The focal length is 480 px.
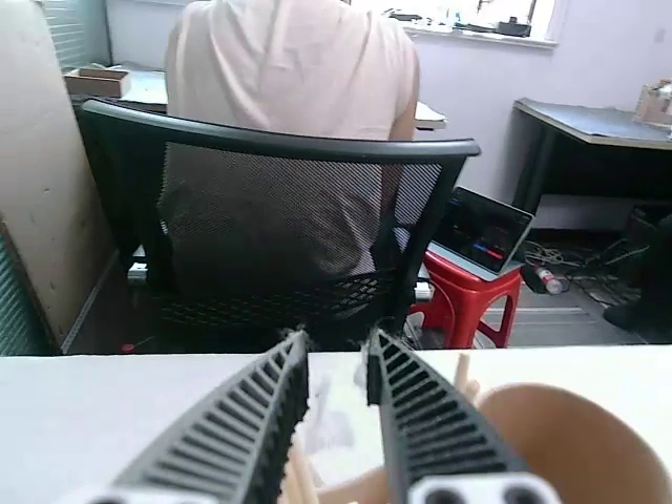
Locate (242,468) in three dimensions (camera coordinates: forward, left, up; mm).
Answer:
(81, 14, -38)

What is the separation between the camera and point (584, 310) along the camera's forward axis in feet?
6.349

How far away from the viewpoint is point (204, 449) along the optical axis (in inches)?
3.32

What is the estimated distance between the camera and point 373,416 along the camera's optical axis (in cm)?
40.8

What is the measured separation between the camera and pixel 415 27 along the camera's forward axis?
206.9 centimetres

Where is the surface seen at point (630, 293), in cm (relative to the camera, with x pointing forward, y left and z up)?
(207.4, -132.1, -20.5)

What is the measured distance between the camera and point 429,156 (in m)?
0.601

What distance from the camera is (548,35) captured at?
215.6 centimetres

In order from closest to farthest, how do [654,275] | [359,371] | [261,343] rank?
[359,371], [261,343], [654,275]

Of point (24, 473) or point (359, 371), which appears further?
point (359, 371)

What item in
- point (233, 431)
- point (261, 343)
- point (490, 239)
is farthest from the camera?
point (490, 239)

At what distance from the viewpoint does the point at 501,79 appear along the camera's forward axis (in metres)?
2.224

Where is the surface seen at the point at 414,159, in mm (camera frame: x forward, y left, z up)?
(598, -112, 109)

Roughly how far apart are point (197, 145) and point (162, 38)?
150.9cm

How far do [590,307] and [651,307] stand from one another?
0.217 metres

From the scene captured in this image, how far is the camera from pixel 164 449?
0.083 m

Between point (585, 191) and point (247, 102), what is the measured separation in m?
2.098

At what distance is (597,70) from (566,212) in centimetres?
67.7

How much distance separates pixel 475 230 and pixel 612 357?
0.866 metres

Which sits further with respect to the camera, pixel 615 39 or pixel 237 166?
pixel 615 39

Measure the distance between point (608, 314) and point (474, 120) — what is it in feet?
3.432

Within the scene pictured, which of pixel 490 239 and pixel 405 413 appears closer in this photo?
pixel 405 413

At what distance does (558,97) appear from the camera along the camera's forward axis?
7.540 ft
